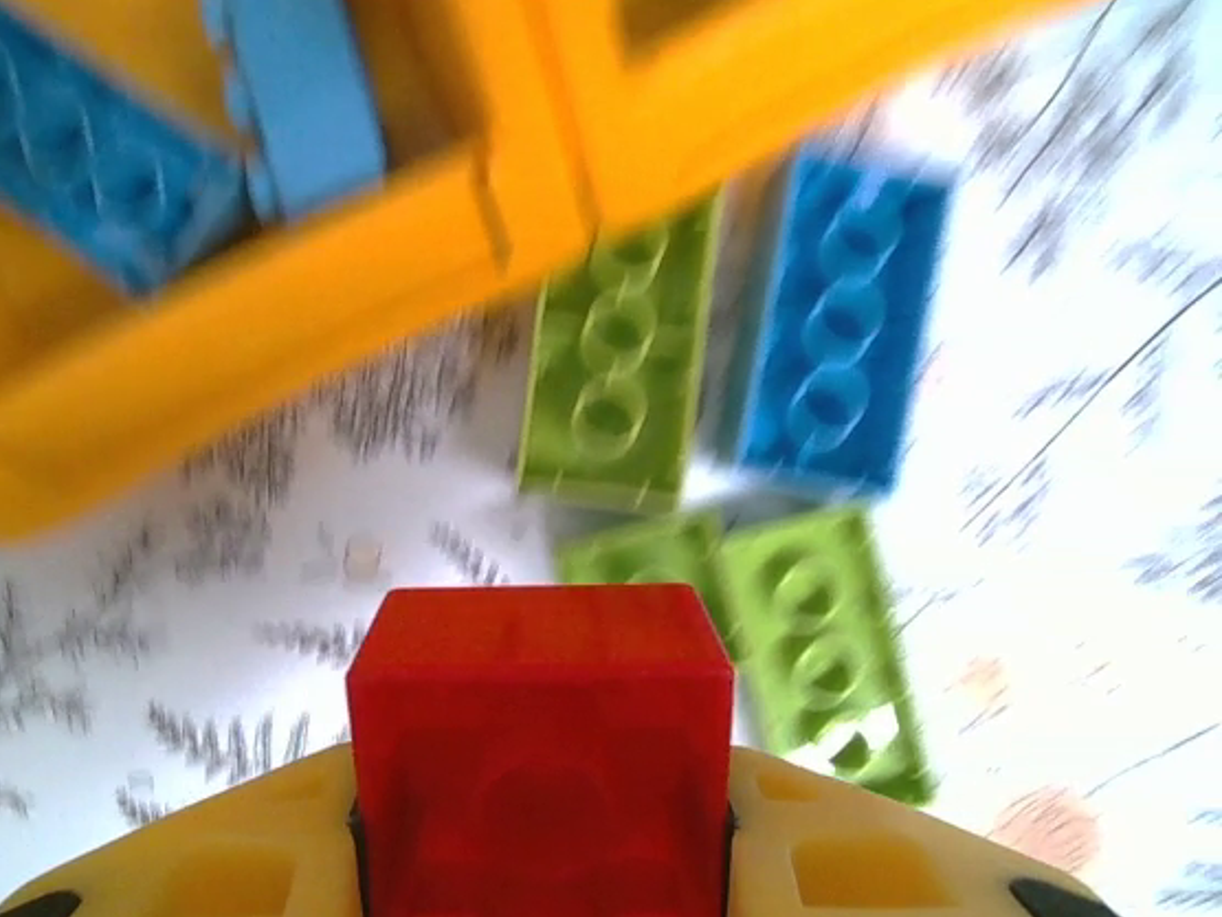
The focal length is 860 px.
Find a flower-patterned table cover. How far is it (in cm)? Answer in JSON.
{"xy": [143, 610], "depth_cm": 18.2}
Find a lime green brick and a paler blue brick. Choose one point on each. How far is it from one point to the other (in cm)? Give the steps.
Lime green brick: pixel (618, 357), depth ≈ 16.3 cm
Paler blue brick: pixel (300, 69), depth ≈ 14.7 cm
Offset across the image ≈ 7.4 cm
Depth offset = 16.3 − 14.7 = 1.6 cm
Straight-line distance = √(offset across the image² + depth offset²) = √(7.4² + 1.6²) = 7.6 cm
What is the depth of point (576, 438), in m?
0.164
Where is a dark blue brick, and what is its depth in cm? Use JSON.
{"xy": [47, 139], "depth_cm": 15.5}
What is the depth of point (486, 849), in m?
0.072
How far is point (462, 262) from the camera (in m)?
0.146
